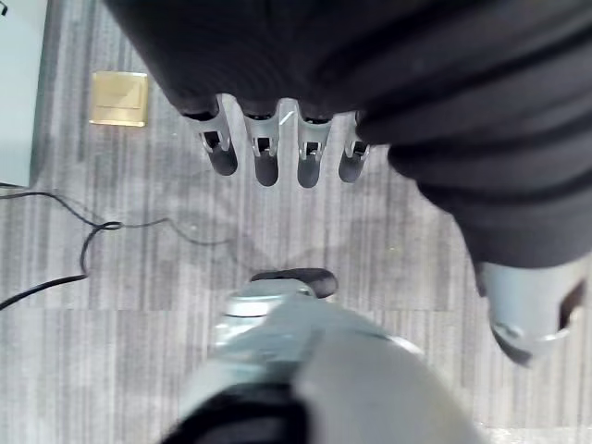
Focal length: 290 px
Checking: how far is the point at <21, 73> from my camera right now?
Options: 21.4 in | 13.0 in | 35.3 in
21.4 in

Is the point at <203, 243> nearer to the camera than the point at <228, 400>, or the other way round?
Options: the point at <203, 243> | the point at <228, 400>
the point at <228, 400>

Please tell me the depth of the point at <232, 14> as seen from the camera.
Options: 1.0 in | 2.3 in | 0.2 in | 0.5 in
2.3 in

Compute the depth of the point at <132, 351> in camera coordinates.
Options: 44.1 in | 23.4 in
23.4 in

